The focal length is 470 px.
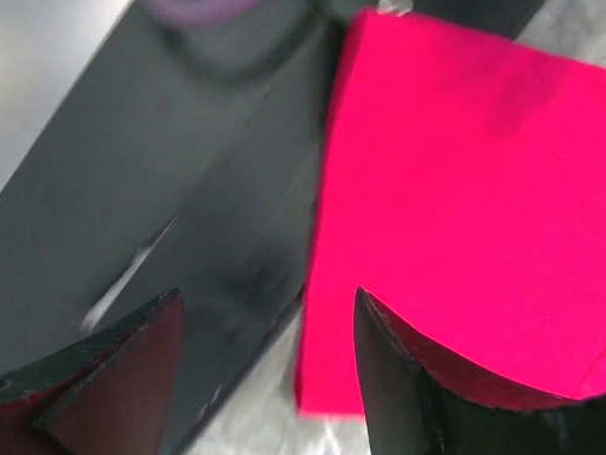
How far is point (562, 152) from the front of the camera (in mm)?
206

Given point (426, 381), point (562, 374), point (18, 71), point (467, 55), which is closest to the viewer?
point (426, 381)

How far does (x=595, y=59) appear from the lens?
0.20 m

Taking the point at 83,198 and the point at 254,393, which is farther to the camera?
the point at 254,393

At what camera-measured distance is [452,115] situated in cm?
19.7

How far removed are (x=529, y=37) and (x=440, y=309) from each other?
11.9 centimetres

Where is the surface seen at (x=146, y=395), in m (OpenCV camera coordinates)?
(-0.036, 0.039, 0.107)

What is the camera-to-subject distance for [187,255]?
188 millimetres

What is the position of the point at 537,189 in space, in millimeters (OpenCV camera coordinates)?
(101, -16, 208)

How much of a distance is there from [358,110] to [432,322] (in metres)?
0.10

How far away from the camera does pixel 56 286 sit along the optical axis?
0.594 ft

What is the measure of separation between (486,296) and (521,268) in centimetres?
2.0

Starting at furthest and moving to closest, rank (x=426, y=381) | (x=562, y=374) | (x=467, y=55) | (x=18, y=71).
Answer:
(x=562, y=374), (x=467, y=55), (x=18, y=71), (x=426, y=381)

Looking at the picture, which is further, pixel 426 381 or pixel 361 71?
pixel 361 71

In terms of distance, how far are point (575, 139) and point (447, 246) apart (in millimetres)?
71

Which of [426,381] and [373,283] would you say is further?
[373,283]

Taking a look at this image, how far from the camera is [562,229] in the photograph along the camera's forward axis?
21.2 cm

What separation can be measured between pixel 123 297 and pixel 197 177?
5.7 centimetres

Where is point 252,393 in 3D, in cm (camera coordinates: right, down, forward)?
(-2.3, 7.4, 20.6)

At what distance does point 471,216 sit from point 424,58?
6.8cm

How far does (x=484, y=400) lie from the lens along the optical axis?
68 mm

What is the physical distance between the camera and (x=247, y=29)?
0.577 feet

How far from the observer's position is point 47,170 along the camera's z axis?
0.569 ft
